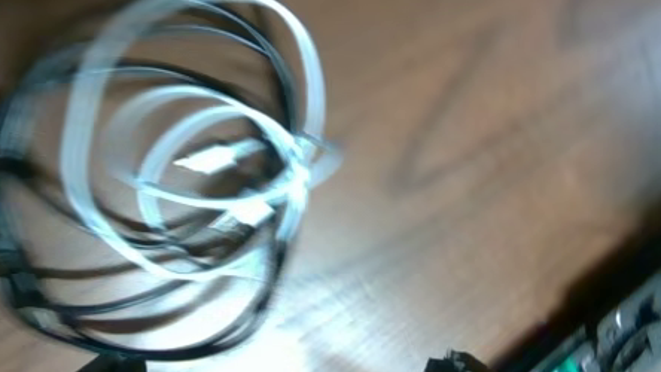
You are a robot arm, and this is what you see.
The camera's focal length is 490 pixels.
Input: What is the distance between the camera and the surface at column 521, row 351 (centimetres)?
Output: 34.9 cm.
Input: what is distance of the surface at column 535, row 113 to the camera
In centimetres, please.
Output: 31.5 cm.
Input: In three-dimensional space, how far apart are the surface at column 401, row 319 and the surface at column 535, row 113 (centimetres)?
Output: 15.3 cm.
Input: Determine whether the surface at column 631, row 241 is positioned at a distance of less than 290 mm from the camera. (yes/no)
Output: No.
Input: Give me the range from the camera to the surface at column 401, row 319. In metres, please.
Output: 0.302 m.
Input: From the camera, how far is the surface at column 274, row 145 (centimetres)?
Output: 25.0 cm.
